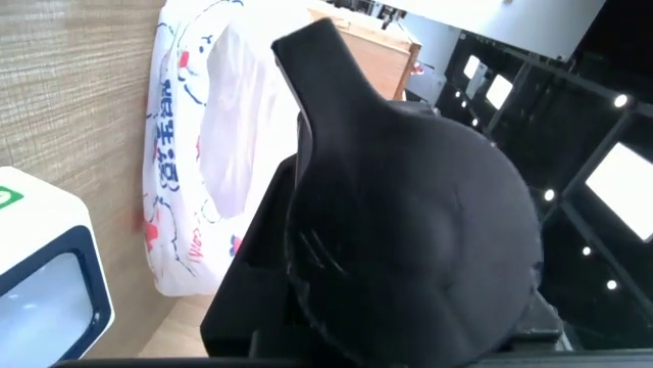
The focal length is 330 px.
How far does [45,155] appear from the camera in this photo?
22.9cm

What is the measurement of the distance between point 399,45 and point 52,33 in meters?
0.595

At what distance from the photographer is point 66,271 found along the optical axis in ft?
0.630

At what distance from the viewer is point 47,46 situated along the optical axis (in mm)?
203

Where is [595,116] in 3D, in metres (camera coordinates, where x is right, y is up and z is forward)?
(2.026, 0.498, 2.466)

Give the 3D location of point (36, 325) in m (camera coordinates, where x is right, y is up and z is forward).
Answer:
(-0.160, -0.079, 0.184)

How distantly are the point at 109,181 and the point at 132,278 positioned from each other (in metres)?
0.169

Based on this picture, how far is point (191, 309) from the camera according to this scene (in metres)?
0.544

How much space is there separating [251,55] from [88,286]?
0.279 m

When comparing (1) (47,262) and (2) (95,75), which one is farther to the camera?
(2) (95,75)

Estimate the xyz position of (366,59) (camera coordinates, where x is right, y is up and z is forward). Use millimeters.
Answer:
(87, 253, 685)

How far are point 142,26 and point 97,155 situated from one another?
0.116m

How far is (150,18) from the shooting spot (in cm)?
28.6

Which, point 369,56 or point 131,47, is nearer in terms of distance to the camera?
point 131,47

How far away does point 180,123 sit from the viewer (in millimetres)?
275

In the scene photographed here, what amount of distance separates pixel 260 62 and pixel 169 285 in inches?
10.78

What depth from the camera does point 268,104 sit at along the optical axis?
16.53 inches

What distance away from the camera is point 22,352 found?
0.180m

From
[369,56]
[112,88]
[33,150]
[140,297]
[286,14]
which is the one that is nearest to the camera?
[33,150]

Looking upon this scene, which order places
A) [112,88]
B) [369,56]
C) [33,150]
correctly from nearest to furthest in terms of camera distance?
1. [33,150]
2. [112,88]
3. [369,56]

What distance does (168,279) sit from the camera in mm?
367

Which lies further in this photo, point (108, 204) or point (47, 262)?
point (108, 204)

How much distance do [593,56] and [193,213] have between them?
3.283 meters
